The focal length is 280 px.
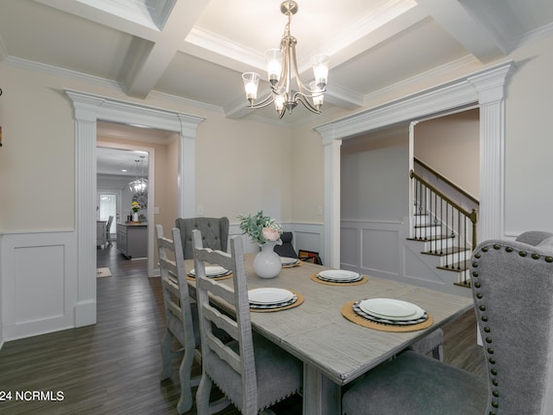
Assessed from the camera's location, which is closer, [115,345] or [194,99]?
[115,345]

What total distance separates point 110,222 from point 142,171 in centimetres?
187

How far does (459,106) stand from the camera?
2461mm

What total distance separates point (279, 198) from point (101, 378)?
2970 mm

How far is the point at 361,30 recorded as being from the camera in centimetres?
203

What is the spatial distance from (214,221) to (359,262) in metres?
2.59

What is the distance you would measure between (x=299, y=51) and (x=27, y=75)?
2.47 metres

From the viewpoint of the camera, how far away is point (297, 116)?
160 inches

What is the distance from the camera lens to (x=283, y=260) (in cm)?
239

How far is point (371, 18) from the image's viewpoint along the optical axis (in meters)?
1.94

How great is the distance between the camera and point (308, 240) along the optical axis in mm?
4121

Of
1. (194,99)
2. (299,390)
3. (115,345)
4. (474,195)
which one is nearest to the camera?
(299,390)

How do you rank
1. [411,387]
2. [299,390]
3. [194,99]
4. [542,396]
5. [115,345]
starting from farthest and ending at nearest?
[194,99]
[115,345]
[299,390]
[411,387]
[542,396]

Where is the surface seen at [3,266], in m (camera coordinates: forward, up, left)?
(2.56, -0.51, 2.36)

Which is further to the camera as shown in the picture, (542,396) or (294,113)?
(294,113)

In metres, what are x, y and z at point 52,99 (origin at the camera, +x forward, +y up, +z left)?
(2.79, 1.02, 2.11)

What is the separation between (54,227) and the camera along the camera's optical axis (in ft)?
9.18

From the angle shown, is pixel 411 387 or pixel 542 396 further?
pixel 411 387

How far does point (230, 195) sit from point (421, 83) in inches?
102

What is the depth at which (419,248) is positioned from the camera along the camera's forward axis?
3.87 meters

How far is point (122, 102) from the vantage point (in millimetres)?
3094

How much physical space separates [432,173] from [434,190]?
2.60 ft

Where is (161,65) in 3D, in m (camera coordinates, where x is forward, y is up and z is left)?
(2.44, 1.19, 0.96)
